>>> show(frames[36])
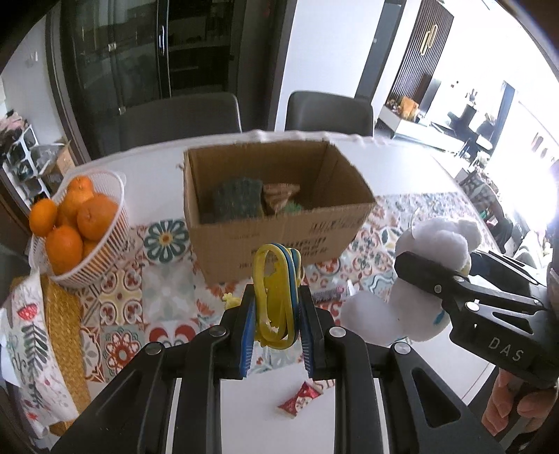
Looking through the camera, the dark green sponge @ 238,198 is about 12.5 inches away.
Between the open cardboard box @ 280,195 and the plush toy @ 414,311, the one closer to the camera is the plush toy.
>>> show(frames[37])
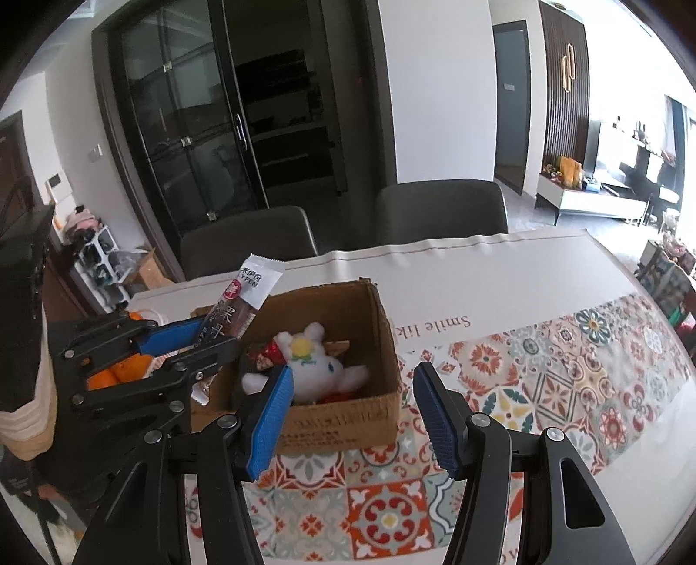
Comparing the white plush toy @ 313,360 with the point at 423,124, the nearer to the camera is the white plush toy @ 313,360.
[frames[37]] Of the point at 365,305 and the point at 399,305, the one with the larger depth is the point at 399,305.
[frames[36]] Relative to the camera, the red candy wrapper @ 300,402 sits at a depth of 9.0 inches.
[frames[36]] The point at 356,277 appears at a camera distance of 14.5 inches.
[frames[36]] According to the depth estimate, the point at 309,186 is 16.1 inches from the camera.
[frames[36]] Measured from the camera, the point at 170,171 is 17.9 inches away.
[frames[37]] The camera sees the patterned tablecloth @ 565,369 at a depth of 12.8 inches.
